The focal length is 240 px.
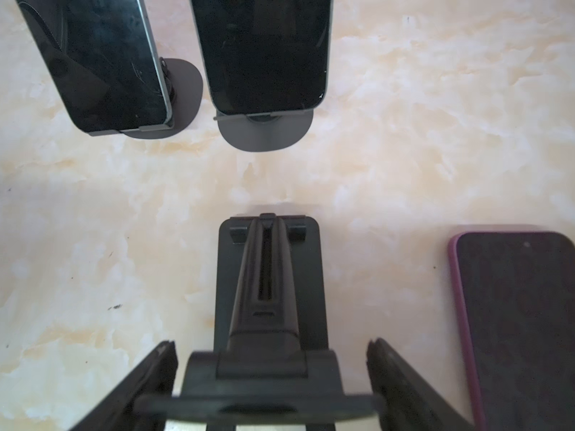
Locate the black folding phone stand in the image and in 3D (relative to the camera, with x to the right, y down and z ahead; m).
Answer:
(269,284), at (-0.008, 0.028, 0.105)

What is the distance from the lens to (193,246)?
0.567 feet

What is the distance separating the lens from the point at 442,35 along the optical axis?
0.736 feet

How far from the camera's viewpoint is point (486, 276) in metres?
0.16

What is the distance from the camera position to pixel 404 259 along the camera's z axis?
16.9 centimetres

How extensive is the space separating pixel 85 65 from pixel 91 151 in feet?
0.25

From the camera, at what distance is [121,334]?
0.16 metres

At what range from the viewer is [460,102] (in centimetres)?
20.4

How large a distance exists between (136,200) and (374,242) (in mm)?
183

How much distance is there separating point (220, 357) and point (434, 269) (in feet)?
0.49

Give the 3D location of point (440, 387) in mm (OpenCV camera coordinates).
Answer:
(89, 95, 147)

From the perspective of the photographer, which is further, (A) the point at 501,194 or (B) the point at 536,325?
(A) the point at 501,194

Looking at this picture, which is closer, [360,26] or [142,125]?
[142,125]

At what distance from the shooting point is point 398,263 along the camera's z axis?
0.17 m

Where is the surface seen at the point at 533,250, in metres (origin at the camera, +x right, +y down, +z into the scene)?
(0.150, 0.020, 0.160)

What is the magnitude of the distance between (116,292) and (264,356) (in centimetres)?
14.6

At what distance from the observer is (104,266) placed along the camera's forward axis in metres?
0.17

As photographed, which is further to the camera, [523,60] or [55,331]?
[523,60]
